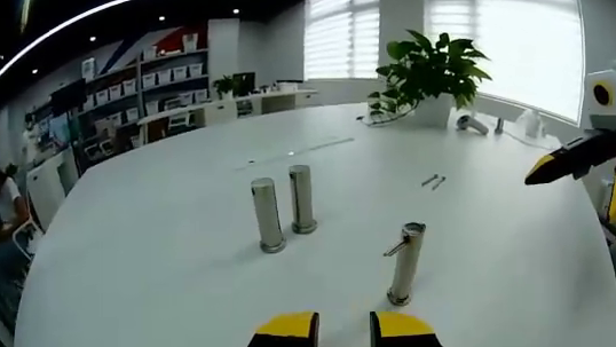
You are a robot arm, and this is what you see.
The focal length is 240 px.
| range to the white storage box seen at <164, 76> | 332.1 cm |
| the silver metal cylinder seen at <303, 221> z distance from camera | 23.6 cm |
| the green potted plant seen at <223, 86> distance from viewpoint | 270.0 cm |
